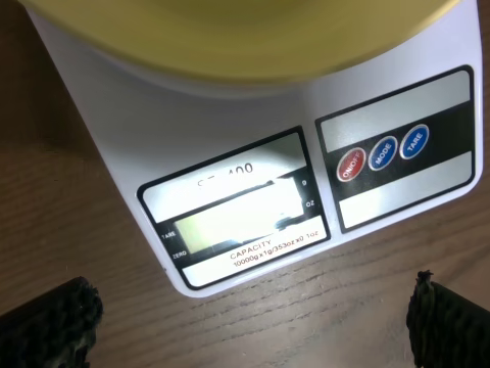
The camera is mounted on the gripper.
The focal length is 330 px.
fingers to the scale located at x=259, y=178 forward along the gripper's pointing direction (centimeters) ... 4.9
sideways and up-down TCP shift to the scale (centimeters; count right and up as positive) ... (0.2, 1.6)
